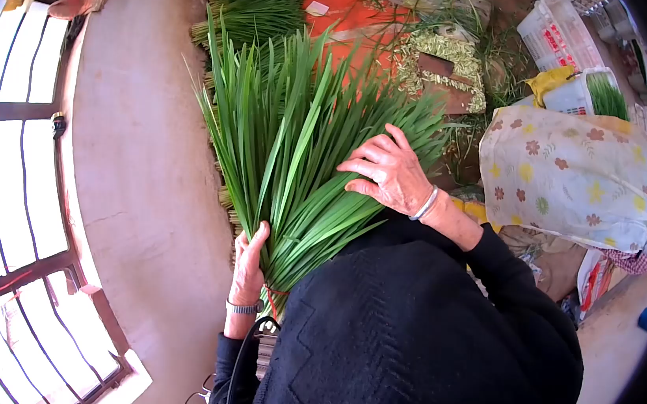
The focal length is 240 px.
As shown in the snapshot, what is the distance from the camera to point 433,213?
0.31 metres

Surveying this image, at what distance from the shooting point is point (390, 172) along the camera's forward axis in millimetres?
308

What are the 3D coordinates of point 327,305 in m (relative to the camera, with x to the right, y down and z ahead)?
(0.005, 0.109, 0.239)

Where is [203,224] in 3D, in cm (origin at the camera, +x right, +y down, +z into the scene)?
(-55.9, 11.0, 102.7)

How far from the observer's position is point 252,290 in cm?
36.4

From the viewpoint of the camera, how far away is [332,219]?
35.4 cm

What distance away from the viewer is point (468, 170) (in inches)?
46.94

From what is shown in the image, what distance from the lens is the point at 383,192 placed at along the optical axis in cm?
32.4

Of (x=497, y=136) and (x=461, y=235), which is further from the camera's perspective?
(x=497, y=136)

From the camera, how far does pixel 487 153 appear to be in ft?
2.54

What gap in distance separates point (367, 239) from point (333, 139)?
0.17 metres

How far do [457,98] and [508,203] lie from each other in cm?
56.4

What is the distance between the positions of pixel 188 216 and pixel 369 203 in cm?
89.2

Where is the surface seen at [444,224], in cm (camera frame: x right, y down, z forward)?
(17.1, 3.2, 30.9)

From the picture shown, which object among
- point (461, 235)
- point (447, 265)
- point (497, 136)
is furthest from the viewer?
point (497, 136)

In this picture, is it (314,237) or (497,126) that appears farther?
(497,126)

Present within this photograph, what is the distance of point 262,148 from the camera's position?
1.093 ft

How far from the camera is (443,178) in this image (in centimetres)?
121.3

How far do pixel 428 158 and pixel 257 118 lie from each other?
275 millimetres

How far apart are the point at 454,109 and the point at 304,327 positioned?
1.18m

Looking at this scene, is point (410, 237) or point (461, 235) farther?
point (410, 237)

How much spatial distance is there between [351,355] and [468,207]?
101.7 centimetres

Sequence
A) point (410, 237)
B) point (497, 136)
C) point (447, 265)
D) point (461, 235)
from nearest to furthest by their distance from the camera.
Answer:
1. point (447, 265)
2. point (461, 235)
3. point (410, 237)
4. point (497, 136)
